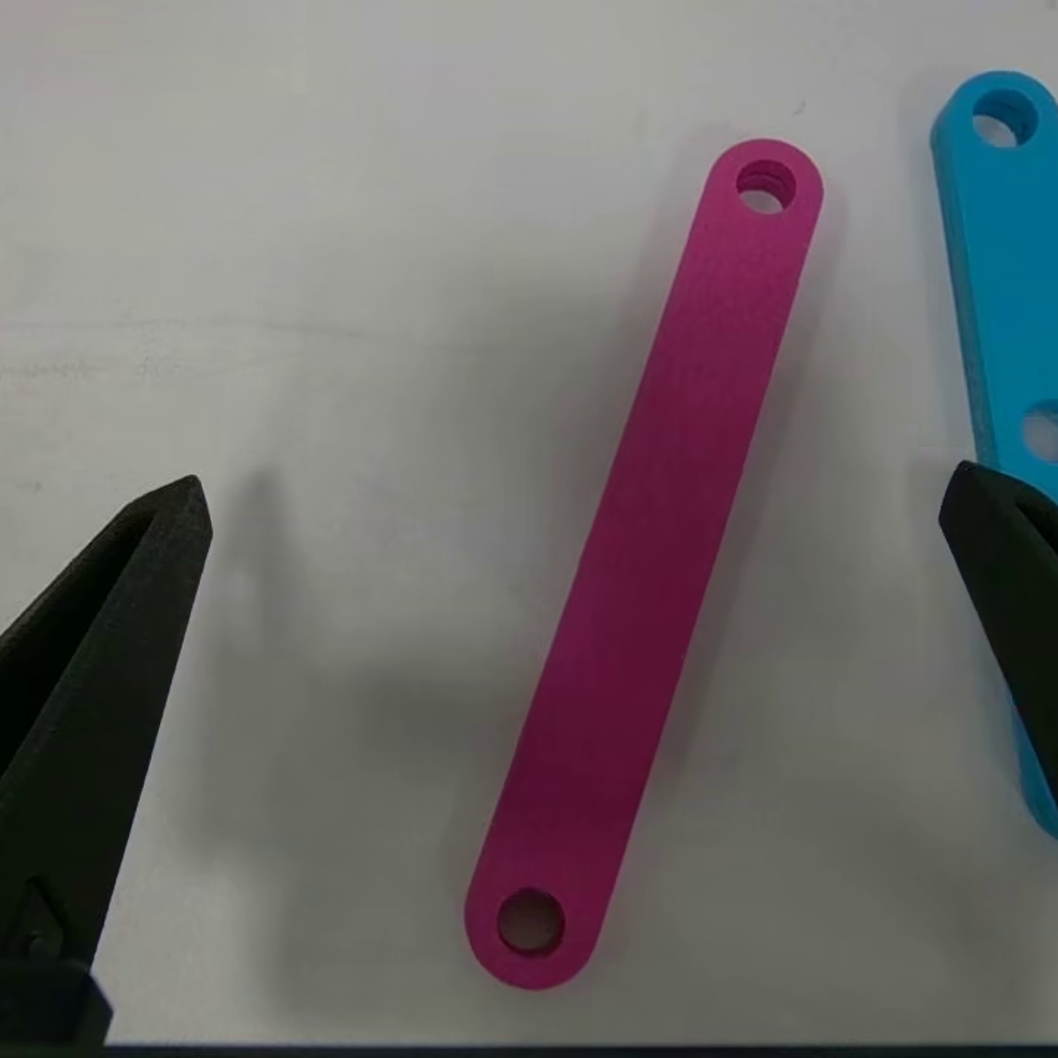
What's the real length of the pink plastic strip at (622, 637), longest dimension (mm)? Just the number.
128
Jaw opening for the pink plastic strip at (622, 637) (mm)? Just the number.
18
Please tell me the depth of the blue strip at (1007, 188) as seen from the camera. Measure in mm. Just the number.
145
